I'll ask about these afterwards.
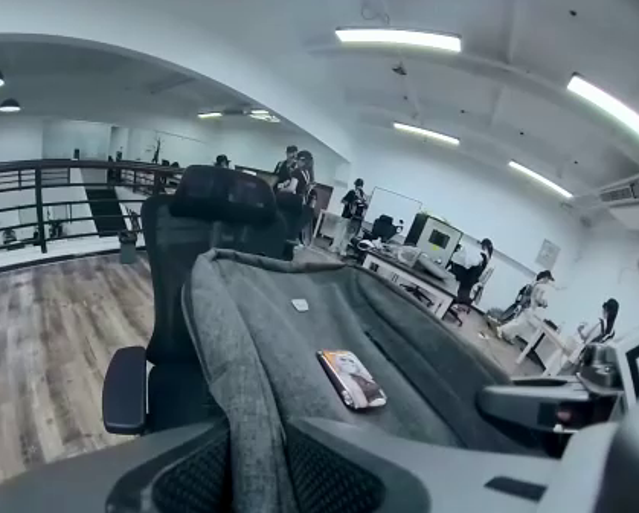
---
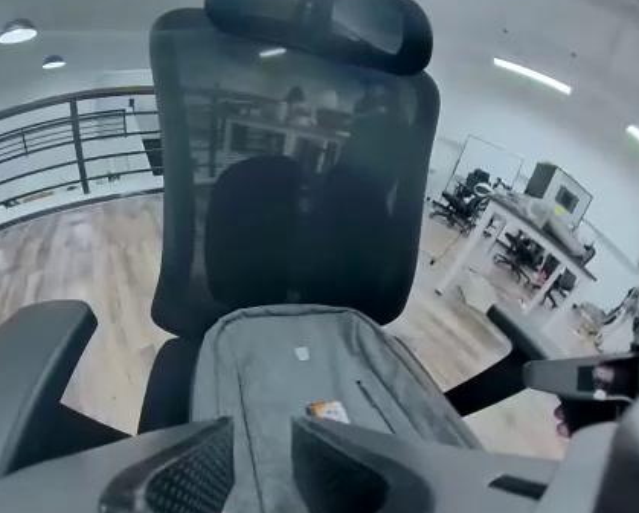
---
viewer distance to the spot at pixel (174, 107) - 26 cm
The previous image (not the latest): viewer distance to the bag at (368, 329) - 26 cm
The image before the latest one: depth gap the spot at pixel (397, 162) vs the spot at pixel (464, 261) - 141 cm
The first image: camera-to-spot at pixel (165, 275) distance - 60 cm
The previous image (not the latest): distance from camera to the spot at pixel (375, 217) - 520 cm
